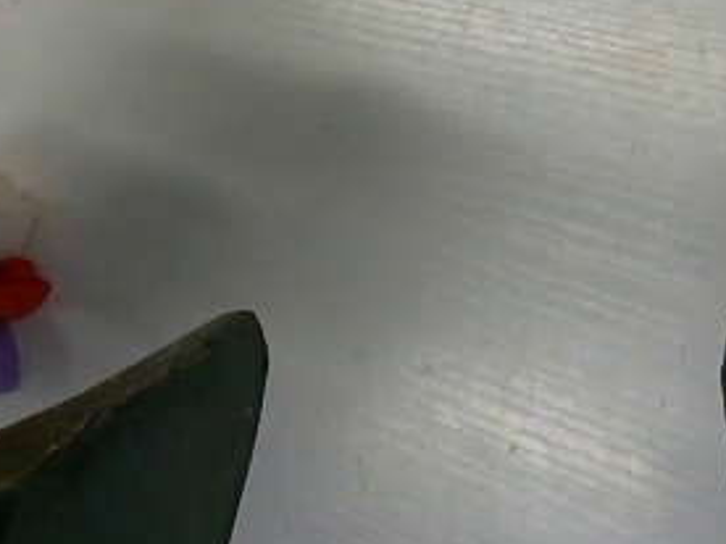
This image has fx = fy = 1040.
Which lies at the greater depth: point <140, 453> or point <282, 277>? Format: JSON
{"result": "point <282, 277>"}
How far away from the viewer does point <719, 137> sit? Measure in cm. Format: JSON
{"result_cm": 24.0}
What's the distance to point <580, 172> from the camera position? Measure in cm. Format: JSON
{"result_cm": 25.8}
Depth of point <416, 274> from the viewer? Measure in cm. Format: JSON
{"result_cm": 28.2}
